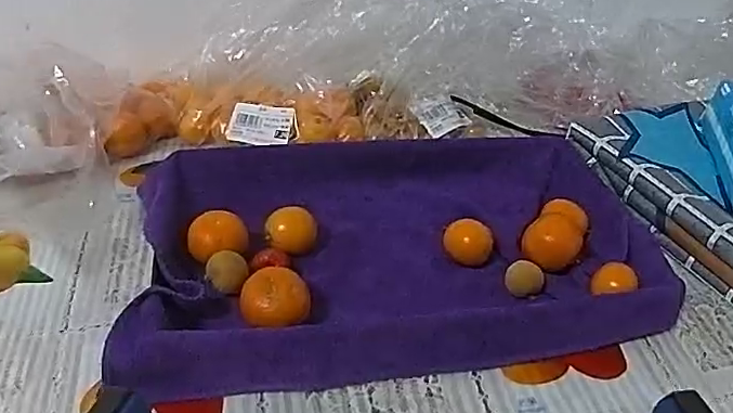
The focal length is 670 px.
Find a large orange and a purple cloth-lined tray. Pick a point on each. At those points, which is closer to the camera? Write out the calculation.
Large orange: at (271, 300), depth ≈ 37.5 cm
Purple cloth-lined tray: at (156, 339), depth ≈ 33.3 cm
Depths: 33.3 < 37.5
Closer: purple cloth-lined tray
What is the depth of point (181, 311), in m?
0.376
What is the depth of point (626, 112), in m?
0.609
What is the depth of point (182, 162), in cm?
49.0
